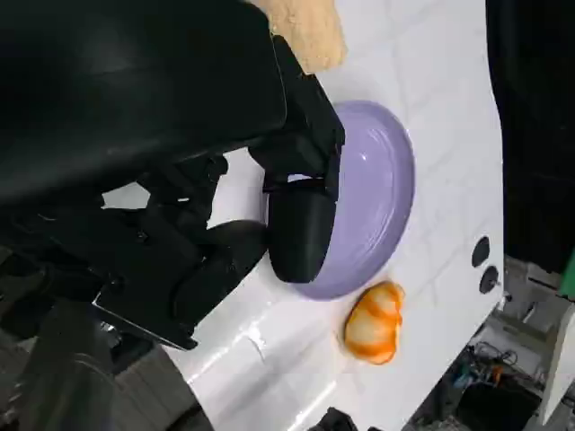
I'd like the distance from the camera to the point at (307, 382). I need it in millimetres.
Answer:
414 mm
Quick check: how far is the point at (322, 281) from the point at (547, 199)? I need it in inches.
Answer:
26.9 in
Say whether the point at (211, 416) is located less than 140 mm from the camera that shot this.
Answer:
no
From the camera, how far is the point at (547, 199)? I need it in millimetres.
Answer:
777 mm
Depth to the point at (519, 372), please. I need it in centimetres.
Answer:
184.0 cm
